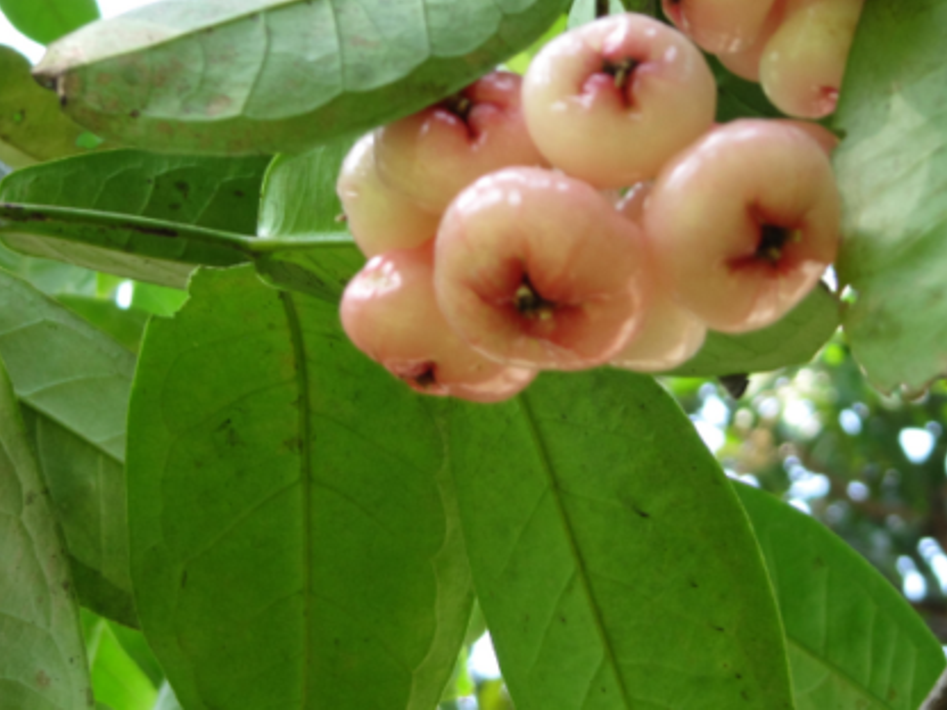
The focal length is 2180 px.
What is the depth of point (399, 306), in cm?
33.7
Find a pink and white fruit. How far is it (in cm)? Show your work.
Position in the image: (540, 271)
Edges: (447, 208), (636, 331)
Apparent span = √((636 − 447)² + (331 − 208)²) = 225 px
Physical span ≈ 3.3 cm
Depth = focal length × physical span ÷ apparent span = 2180 × 3.3 ÷ 225 = 32.0 cm
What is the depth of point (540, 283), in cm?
31.5
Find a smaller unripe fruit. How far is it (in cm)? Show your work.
Position in the image: (743, 224)
Edges: (688, 308), (804, 133)
Apparent span = √((804 − 688)² + (308 − 133)²) = 210 px
Physical span ≈ 3.1 cm
Depth = focal length × physical span ÷ apparent span = 2180 × 3.1 ÷ 210 = 32.2 cm
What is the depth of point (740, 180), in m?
0.32
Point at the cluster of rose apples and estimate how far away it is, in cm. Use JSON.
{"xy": [636, 146], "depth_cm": 32.7}
